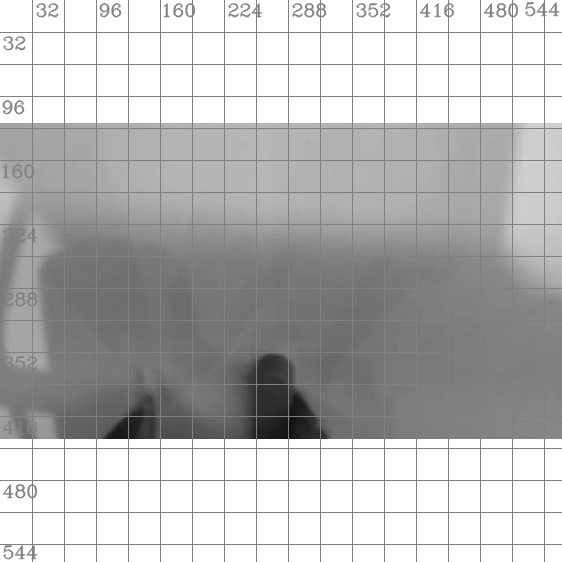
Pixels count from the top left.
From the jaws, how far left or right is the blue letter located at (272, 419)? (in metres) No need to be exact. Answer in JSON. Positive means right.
{"right_m": 0.01}
